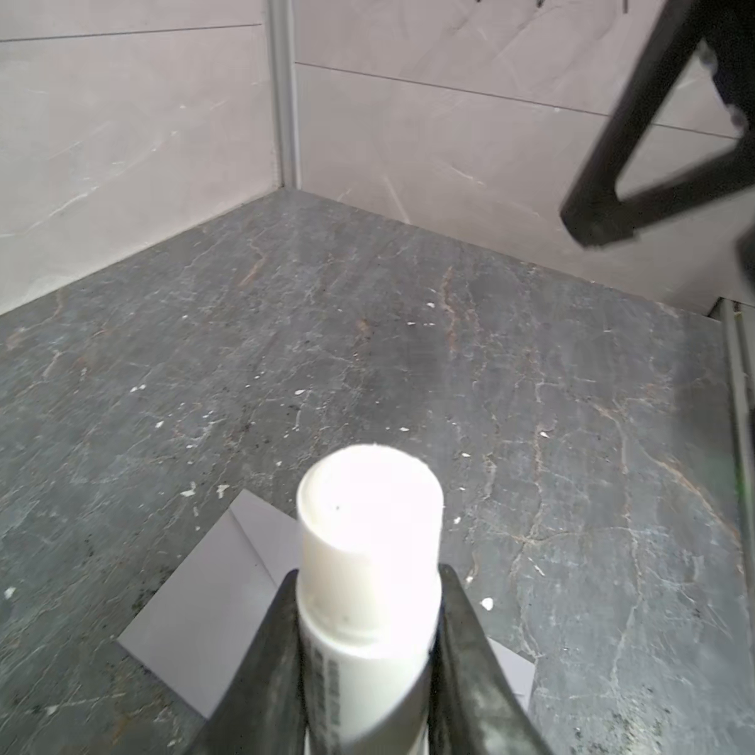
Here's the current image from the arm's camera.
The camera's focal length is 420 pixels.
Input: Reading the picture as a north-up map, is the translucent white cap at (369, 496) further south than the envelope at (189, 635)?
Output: no
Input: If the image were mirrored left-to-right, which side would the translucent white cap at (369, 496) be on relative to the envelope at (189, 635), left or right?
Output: left
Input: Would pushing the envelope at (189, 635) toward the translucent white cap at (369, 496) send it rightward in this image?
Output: yes
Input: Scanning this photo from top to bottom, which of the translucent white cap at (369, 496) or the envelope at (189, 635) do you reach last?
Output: the envelope
